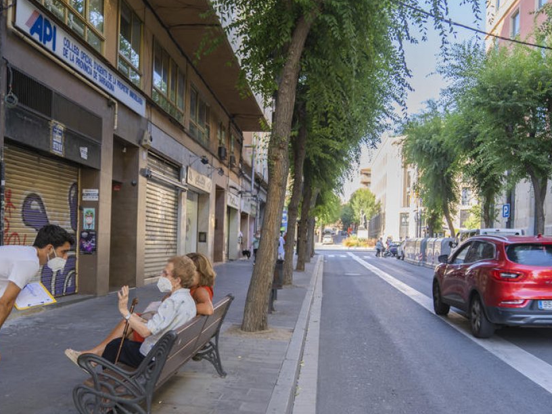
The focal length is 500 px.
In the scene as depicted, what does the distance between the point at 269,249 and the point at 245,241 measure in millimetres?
26294

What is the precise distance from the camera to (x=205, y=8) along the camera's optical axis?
12.8 m

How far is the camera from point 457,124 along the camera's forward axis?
931 inches

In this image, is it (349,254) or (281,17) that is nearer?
(281,17)

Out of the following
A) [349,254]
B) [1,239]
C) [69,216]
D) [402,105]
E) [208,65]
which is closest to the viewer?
[1,239]

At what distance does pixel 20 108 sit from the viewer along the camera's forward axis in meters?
7.76

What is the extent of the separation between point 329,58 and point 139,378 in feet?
21.5

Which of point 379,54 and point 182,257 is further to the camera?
point 379,54

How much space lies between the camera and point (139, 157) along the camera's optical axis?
12.7 m

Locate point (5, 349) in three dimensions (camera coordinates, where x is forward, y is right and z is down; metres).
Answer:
(5.87, -3.15, 1.66)

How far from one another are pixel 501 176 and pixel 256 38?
19299 mm

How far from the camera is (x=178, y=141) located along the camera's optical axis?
635 inches

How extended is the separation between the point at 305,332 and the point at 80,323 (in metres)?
3.51

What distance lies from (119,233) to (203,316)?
896 centimetres

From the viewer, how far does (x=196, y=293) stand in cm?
456

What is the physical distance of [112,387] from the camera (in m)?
3.24

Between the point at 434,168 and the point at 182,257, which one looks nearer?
the point at 182,257

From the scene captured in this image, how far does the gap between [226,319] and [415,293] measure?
8.03 m

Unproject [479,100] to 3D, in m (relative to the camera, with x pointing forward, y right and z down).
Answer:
(18.78, 7.67, -4.02)

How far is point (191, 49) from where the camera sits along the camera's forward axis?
622 inches

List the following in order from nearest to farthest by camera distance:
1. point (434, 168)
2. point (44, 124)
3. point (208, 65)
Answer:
point (44, 124) → point (208, 65) → point (434, 168)

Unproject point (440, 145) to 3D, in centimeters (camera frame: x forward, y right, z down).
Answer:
(3037, 1005, -373)

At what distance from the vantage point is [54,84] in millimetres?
8818
